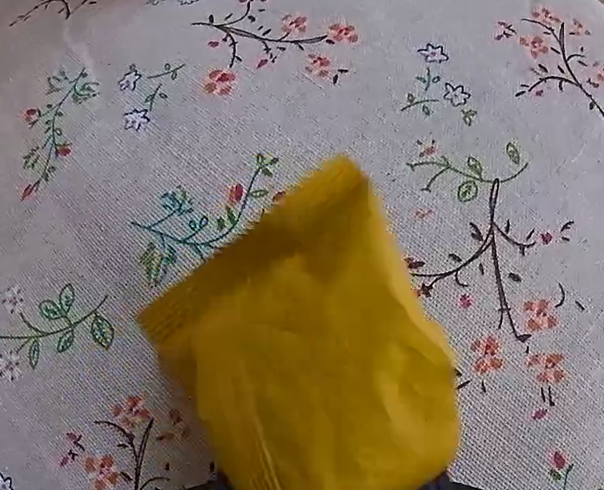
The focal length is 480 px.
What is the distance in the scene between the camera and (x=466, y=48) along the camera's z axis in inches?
6.03

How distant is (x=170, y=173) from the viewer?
14.4 centimetres

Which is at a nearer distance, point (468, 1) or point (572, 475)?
point (572, 475)

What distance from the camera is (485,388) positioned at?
11.7 centimetres

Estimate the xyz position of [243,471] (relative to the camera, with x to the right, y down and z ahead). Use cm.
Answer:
(-1.2, 4.5, 9.0)

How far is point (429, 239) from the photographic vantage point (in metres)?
0.132

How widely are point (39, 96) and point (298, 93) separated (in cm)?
10.0

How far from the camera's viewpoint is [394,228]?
5.23 inches

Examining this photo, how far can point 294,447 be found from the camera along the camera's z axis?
86 mm

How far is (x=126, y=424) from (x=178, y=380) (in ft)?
0.067

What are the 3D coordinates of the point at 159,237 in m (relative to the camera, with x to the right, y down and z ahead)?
(-0.041, -0.003, 0.137)

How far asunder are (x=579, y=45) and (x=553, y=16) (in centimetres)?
1.6

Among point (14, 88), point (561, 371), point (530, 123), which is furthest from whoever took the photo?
point (14, 88)

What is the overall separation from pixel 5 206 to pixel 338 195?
0.122m

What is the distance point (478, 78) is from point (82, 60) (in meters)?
0.144

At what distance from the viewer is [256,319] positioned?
0.096m

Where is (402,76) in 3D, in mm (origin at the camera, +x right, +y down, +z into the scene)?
(32, -56, 150)

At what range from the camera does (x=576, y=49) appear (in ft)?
0.500

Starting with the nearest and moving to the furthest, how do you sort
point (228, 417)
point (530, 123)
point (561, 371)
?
point (228, 417) → point (561, 371) → point (530, 123)

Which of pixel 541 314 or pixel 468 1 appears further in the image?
pixel 468 1

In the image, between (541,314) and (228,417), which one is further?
(541,314)

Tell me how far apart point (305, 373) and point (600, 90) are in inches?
5.78

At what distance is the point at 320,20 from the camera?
161mm
